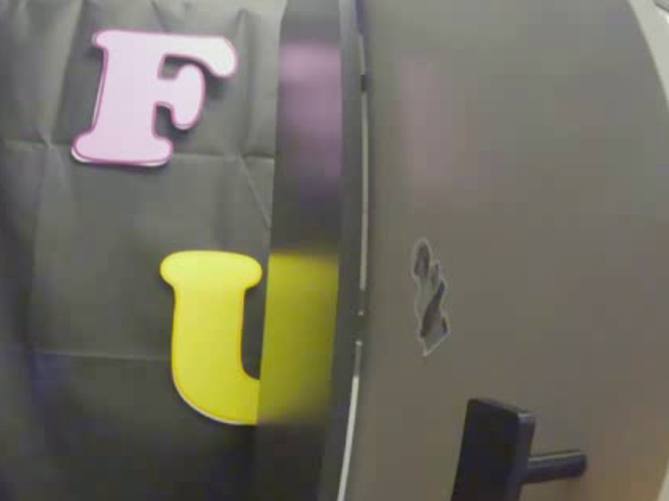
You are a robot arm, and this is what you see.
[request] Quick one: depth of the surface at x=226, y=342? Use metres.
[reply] Approximately 0.787 m.
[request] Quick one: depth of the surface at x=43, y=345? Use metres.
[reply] Approximately 0.703 m.
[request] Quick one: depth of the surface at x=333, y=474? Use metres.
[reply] Approximately 0.342 m.
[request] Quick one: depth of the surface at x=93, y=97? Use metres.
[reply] Approximately 0.822 m.
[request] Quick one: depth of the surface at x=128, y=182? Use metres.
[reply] Approximately 0.810 m.
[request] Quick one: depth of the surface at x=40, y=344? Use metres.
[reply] Approximately 0.701 m.
